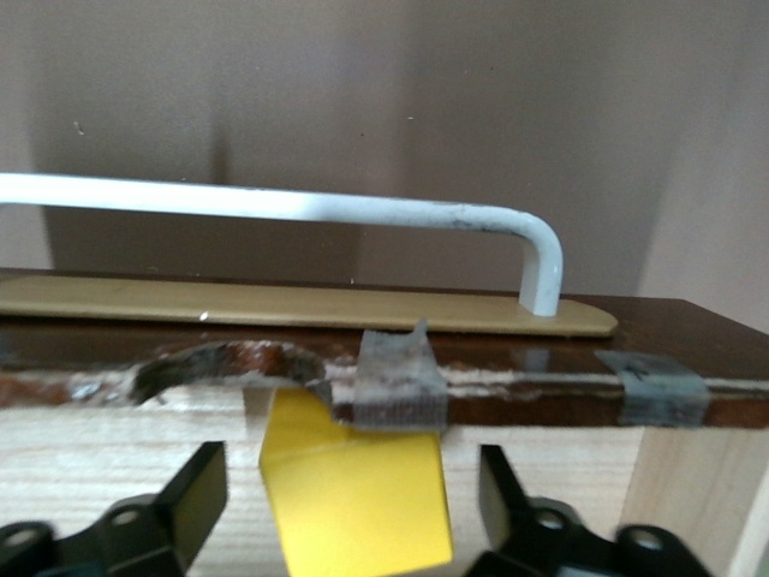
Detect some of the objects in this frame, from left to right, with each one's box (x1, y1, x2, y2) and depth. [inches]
1. white metal handle: [0, 173, 562, 316], 5.1 in
2. yellow cube: [260, 389, 453, 577], 5.5 in
3. gray tape: [353, 321, 447, 430], 4.0 in
4. gray tape: [596, 351, 710, 427], 4.2 in

